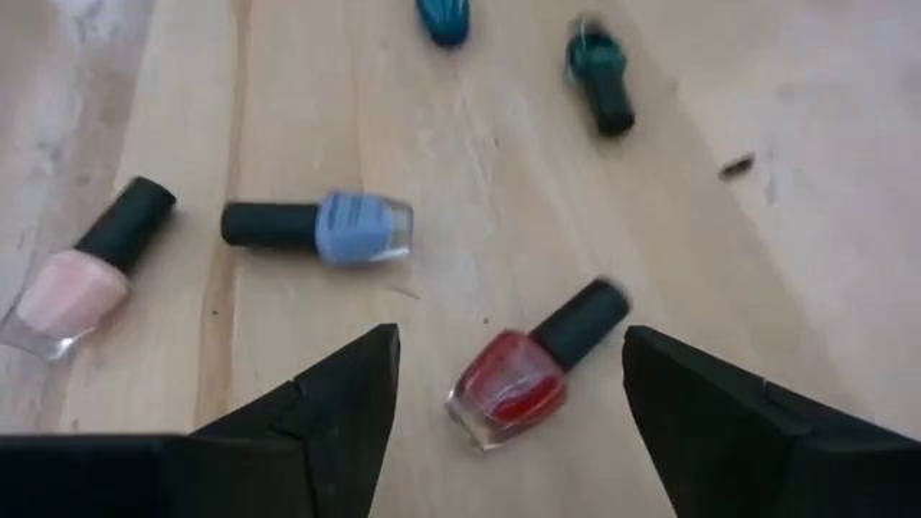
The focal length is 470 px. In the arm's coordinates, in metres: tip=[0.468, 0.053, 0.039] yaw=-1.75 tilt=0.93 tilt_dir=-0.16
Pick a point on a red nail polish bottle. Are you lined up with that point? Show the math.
Red nail polish bottle: pixel (507, 394)
Going straight down, the gripper lands at: (502, 378)
Error right in the image ≈ 0.001 m
Error up in the image ≈ -0.005 m
Image right, in the arm's axes = (cos(yaw), sin(yaw)) = (cos(-1.75), sin(-1.75)) = (-0.178, -0.984)
Image up, in the arm's axes = (-sin(yaw), cos(yaw)) = (0.984, -0.178)
Move = error right · image right + error up · image up = 0.001 · (-0.178, -0.984) + (-0.005) · (0.984, -0.178) = (-0.005, 0.000) m
Goal = tip + move = (0.468, 0.053) + (-0.005, 0.000) = (0.463, 0.053) m
Distance to move = √((-0.005)² + 0.000²) = 0.005 m
Lined up (within 0.02 m)? 0.005 < 0.02, so yes
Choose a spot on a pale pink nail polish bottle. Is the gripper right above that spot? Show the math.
Pale pink nail polish bottle: pixel (75, 292)
Going straight down, the gripper lands at: (502, 378)
Error right in the image ≈ -0.129 m
Error up in the image ≈ 0.024 m
Image right, in the arm's axes = (cos(yaw), sin(yaw)) = (cos(-1.75), sin(-1.75)) = (-0.178, -0.984)
Image up, in the arm's axes = (-sin(yaw), cos(yaw)) = (0.984, -0.178)
Move = error right · image right + error up · image up = -0.129 · (-0.178, -0.984) + 0.024 · (0.984, -0.178) = (0.047, 0.123) m
Goal = tip + move = (0.468, 0.053) + (0.047, 0.123) = (0.515, 0.176) m
Distance to move = √(0.047² + 0.123²) = 0.132 m
Lined up (within 0.02 m)? 0.132 ≥ 0.02, so no
